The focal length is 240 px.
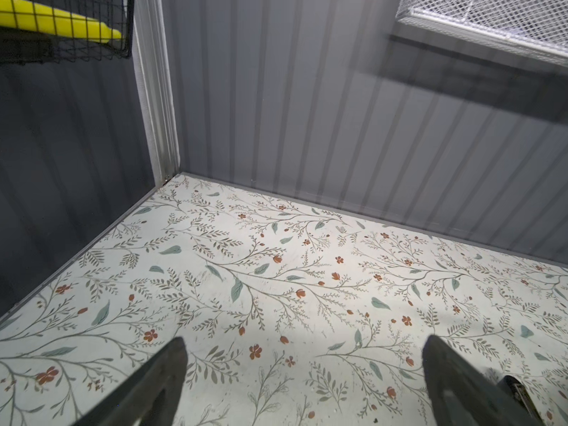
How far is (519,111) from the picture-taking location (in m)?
0.413

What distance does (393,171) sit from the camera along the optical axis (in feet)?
1.730

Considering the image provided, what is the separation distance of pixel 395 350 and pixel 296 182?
0.389m

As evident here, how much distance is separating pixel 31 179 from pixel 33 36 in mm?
244

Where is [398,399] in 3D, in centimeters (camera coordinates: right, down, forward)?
(14.0, 21.1, 27.8)

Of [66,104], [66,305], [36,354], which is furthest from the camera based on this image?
[66,104]

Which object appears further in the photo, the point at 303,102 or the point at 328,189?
the point at 328,189

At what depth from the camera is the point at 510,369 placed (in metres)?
0.320

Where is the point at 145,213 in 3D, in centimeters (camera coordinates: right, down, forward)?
(-25.6, 0.1, 46.9)

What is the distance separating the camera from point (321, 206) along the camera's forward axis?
0.569 meters

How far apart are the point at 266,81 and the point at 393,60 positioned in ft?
0.798

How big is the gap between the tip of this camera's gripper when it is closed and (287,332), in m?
0.255

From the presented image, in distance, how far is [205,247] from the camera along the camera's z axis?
0.426 m

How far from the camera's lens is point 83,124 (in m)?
0.406

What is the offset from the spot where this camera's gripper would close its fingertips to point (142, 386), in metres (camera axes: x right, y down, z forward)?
(-0.048, -0.004, -0.020)

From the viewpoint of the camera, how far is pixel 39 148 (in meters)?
0.352

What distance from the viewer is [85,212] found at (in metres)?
0.439

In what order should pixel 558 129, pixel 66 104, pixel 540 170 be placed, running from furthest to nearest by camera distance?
pixel 540 170, pixel 558 129, pixel 66 104

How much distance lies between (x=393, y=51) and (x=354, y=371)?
1.588 ft

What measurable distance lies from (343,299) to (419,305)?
0.438ft

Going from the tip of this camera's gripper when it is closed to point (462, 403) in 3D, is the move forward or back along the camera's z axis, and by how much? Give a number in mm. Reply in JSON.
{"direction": "back", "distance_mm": 26}

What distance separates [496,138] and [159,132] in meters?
0.715

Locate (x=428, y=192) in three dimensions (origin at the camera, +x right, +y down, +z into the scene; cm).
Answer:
(34.1, -4.5, 53.6)

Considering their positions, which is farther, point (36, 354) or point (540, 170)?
point (540, 170)

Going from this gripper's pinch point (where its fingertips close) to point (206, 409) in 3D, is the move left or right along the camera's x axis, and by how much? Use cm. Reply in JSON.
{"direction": "left", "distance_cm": 8.7}

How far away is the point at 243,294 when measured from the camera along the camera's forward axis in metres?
0.365

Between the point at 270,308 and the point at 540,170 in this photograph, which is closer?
the point at 270,308
